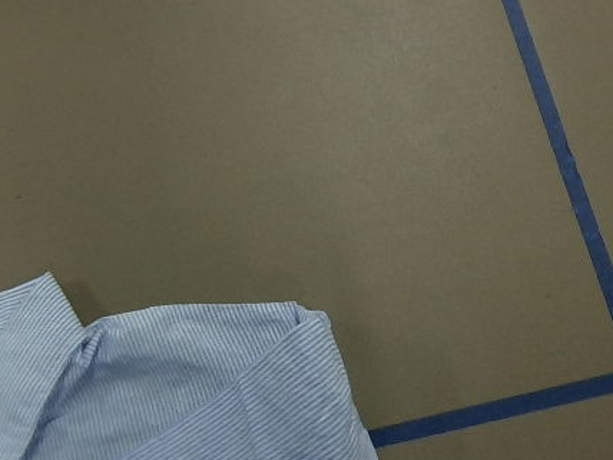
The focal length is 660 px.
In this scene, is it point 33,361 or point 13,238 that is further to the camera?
point 13,238

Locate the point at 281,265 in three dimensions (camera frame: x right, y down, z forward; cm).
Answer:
(-1.4, 2.1, 38.0)

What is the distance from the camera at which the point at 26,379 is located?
0.362 meters

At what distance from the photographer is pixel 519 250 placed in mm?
373

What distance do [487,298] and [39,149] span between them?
0.930 feet

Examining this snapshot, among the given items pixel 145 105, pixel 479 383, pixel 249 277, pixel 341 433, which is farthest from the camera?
pixel 145 105

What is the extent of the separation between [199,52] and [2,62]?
0.428ft

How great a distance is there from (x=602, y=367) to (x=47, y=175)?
33.7 centimetres

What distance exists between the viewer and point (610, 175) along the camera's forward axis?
380 mm

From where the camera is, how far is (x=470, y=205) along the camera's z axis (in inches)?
15.02

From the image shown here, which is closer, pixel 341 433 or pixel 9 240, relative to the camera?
pixel 341 433

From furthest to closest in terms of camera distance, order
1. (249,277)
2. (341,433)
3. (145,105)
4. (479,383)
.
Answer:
1. (145,105)
2. (249,277)
3. (479,383)
4. (341,433)

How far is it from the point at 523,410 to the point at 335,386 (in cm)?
10.3

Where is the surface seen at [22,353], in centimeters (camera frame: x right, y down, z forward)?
(-15.9, 6.9, 36.6)

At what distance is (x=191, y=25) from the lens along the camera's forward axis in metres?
0.427

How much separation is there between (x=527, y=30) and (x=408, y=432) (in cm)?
24.9

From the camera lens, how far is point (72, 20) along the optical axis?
0.434 metres

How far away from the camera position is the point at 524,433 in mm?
346

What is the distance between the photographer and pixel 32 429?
0.357 meters

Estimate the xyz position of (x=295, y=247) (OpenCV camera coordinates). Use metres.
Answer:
(-0.006, 0.010, 0.382)

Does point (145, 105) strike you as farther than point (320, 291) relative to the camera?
Yes

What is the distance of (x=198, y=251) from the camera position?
38.6cm
